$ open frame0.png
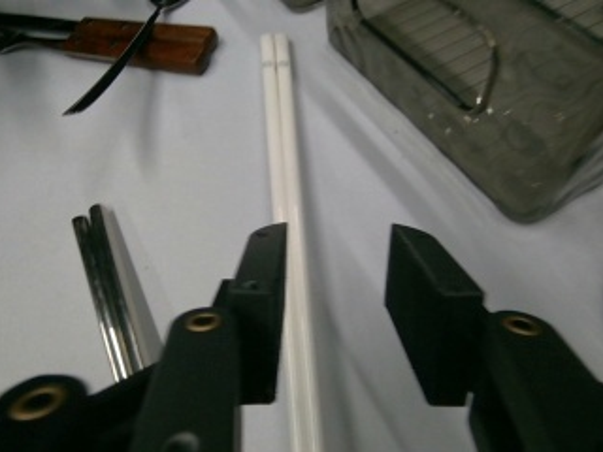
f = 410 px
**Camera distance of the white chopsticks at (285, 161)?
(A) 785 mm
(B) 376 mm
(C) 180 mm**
(C) 180 mm

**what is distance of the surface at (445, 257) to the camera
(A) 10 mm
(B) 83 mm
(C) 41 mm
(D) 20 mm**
(B) 83 mm

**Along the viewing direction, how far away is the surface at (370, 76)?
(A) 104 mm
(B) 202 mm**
(B) 202 mm

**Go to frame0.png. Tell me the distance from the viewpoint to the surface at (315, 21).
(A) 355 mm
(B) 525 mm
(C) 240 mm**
(C) 240 mm

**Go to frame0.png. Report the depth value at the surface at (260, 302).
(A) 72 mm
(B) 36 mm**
(A) 72 mm

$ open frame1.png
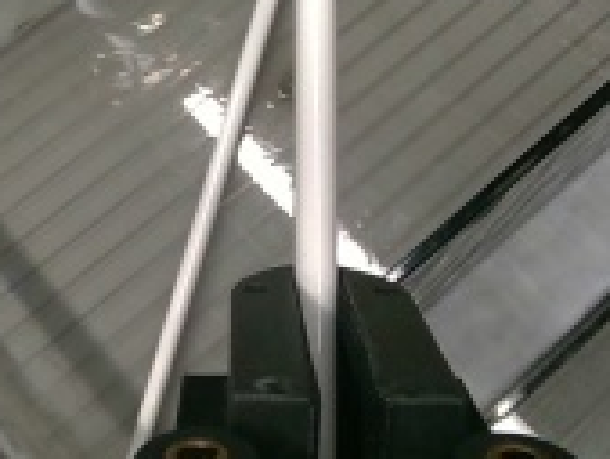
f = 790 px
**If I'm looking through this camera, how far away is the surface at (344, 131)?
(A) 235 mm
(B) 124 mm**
(A) 235 mm

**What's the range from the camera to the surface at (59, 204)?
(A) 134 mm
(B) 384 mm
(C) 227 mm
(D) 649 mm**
(C) 227 mm

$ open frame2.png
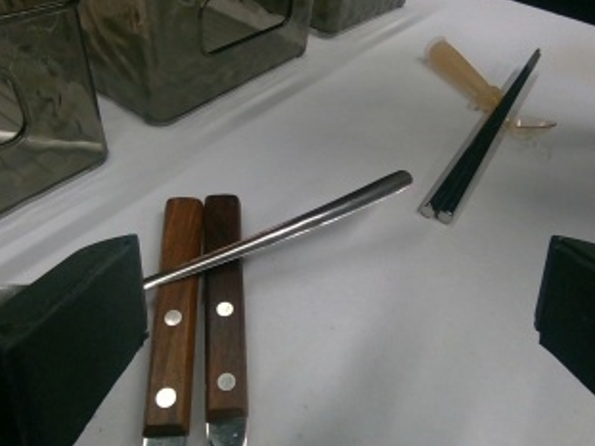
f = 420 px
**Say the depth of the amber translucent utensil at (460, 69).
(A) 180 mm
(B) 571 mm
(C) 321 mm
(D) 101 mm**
(C) 321 mm

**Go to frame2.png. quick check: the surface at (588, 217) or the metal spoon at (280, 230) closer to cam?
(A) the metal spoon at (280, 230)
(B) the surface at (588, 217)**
(A) the metal spoon at (280, 230)

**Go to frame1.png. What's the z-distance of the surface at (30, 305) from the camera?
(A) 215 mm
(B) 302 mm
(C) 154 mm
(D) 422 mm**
(A) 215 mm

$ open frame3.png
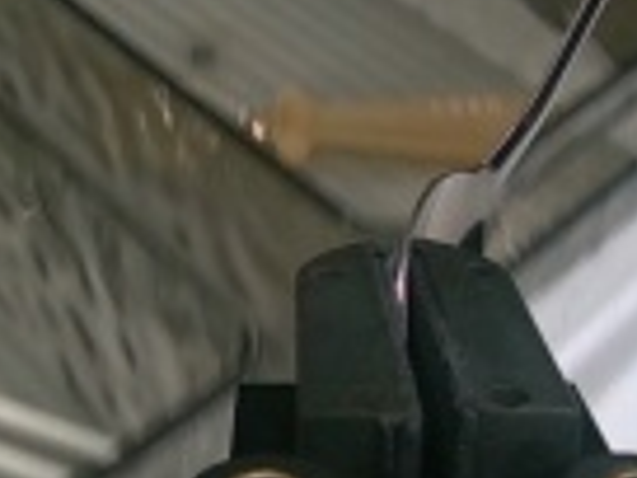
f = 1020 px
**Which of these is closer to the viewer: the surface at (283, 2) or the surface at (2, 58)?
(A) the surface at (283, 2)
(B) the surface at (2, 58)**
(B) the surface at (2, 58)

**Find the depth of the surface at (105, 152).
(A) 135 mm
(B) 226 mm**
(B) 226 mm

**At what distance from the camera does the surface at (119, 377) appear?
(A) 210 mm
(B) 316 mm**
(A) 210 mm

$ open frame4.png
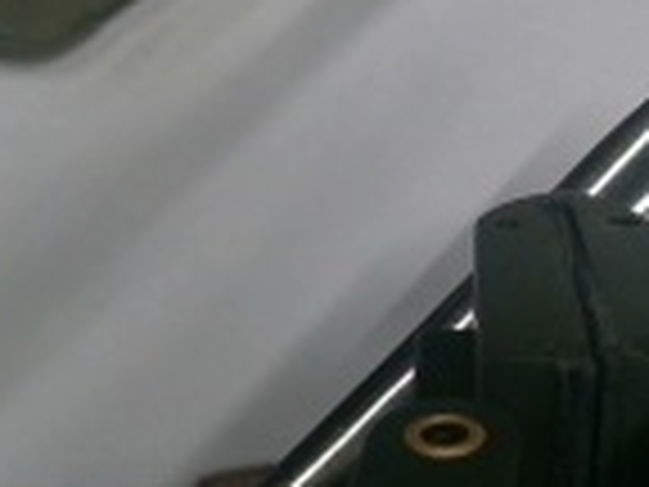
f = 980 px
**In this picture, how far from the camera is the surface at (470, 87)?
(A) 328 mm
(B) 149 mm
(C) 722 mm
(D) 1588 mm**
(B) 149 mm

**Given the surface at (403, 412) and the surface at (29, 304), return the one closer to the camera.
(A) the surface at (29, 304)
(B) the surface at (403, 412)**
(B) the surface at (403, 412)

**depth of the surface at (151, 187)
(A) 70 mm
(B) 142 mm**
(B) 142 mm

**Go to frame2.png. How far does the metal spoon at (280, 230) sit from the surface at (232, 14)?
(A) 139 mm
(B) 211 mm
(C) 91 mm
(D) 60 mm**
(A) 139 mm

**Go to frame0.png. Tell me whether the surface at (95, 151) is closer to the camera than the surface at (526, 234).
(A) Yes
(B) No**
(B) No

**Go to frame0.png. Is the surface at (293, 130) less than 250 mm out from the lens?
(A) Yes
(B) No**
(A) Yes

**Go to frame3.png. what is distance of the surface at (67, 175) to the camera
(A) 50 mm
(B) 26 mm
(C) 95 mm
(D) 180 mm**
(D) 180 mm

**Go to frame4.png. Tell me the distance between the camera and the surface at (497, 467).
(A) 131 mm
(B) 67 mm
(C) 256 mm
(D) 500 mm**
(B) 67 mm

